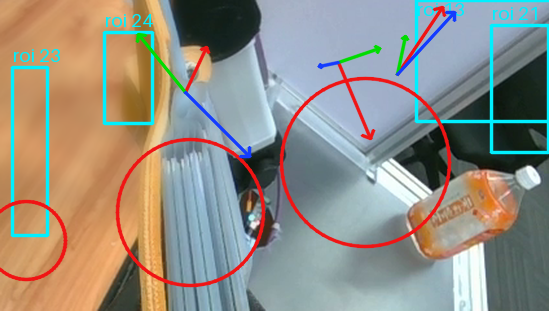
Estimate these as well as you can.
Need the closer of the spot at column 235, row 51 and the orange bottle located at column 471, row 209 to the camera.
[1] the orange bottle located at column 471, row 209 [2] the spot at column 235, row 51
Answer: [2] the spot at column 235, row 51
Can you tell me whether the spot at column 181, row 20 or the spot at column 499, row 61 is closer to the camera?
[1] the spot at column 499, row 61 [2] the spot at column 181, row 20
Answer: [2] the spot at column 181, row 20
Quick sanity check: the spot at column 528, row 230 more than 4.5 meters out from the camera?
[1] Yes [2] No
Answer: [2] No
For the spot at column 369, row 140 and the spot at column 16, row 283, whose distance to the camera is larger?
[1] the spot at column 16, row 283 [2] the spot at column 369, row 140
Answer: [2] the spot at column 369, row 140
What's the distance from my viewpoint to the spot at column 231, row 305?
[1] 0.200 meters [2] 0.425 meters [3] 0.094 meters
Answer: [3] 0.094 meters
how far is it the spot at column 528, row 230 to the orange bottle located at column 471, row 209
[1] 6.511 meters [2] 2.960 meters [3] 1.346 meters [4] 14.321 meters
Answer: [2] 2.960 meters
